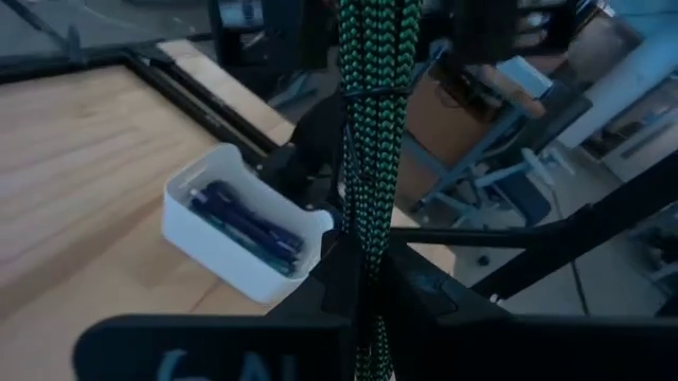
> Give me the range from the camera to point x=652, y=28. Reply in plain English.
3.53 m, roughly.
> Is point x=587, y=127 nearer the camera than point x=519, y=26, or is it the reverse? Reply in plain English.
That's point x=519, y=26.
> Distance of point x=661, y=288 relative to point x=587, y=127? Reply in plain English.
Around 2.19 m.
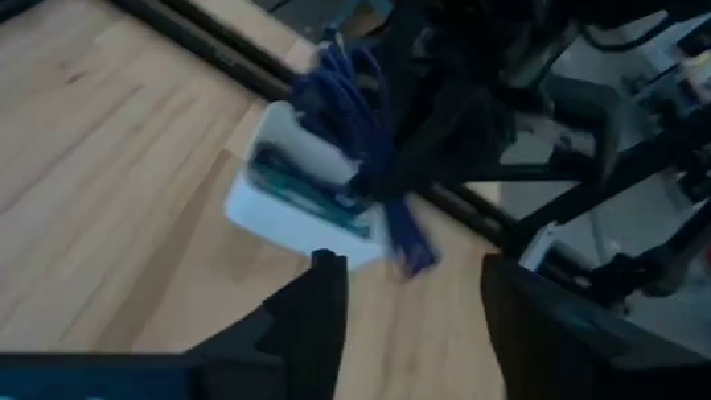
> Give me the range from the camera to point x=594, y=285. Reply in plain English.
0.80 m, roughly.
> Is point x=201, y=227 nearer the camera than point x=496, y=24, or is it the reverse? Reply in plain English.
That's point x=496, y=24.
> Distance of point x=412, y=69 relative to point x=590, y=198? Reply in plain English.
Around 0.50 m.
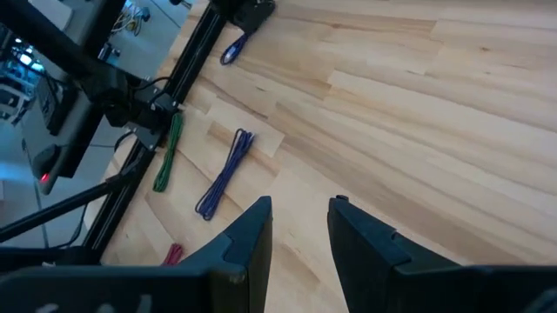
> Give me the range from the camera to point x=63, y=157. Reply in plain English.
0.82 m, roughly.
> Is point x=317, y=121 nearer the camera than point x=406, y=66, or is it the reverse? Reply in plain English.
That's point x=406, y=66.
> Distance of point x=383, y=276 relative to point x=63, y=157? Reply in plain English.
Around 1.00 m.
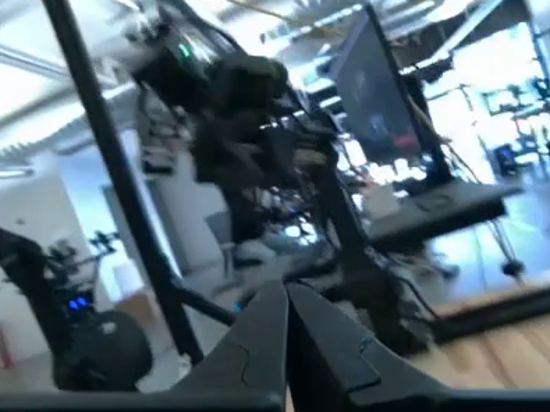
> Give me the range from the camera to point x=105, y=344. Reply in plain English.
1.42 m, roughly.
> Is point x=158, y=113 nearer the camera than point x=436, y=411, or is it the reverse? Reply in plain English.
That's point x=436, y=411.
> Distance of point x=105, y=344 relative to point x=158, y=113? Reply in plain English.
Around 1.23 m.
